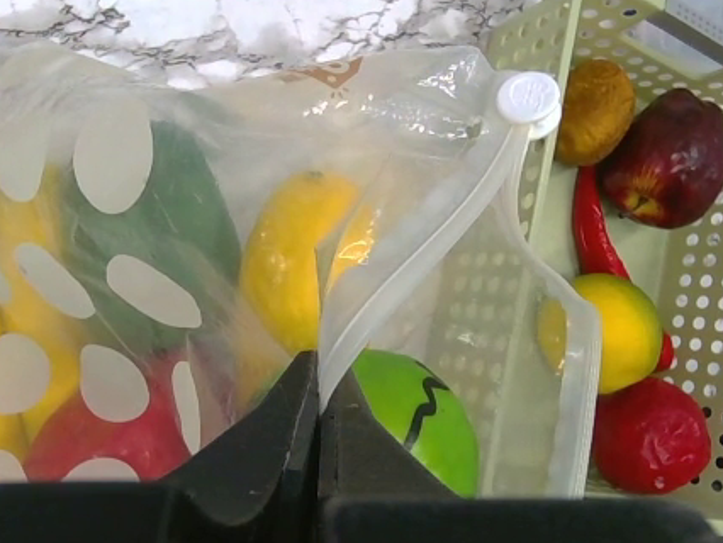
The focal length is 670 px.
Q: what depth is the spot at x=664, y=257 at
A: I'd estimate 19.4 in.
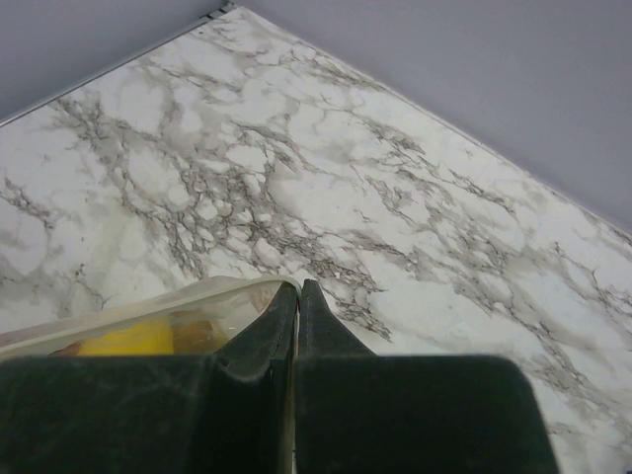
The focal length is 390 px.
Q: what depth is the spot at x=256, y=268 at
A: I'd estimate 17.0 in.
